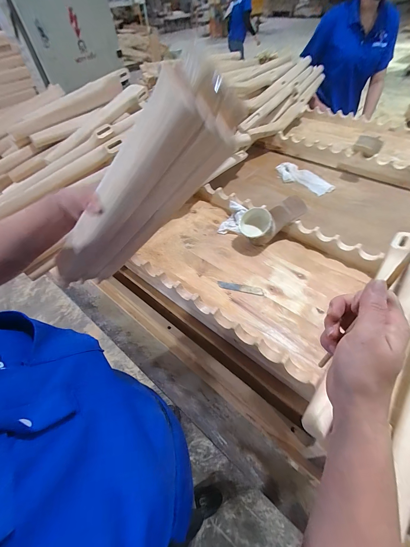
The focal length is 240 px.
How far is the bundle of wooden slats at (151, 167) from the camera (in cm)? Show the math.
Edge pixels: (199, 51), (68, 283)
Real span ≈ 37.1 cm
Span in the image = √((199 - 68)² + (283 - 51)²) = 266 px
Distance = focal length · real span / span in the image = 240 · 37.1 / 266 = 33.5 cm
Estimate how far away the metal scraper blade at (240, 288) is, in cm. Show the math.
Edge pixels: (217, 283), (263, 292)
Real span ≈ 10.7 cm
Span in the image = √((263 - 217)² + (292 - 283)²) = 47 px
Distance = focal length · real span / span in the image = 240 · 10.7 / 47 = 54.6 cm
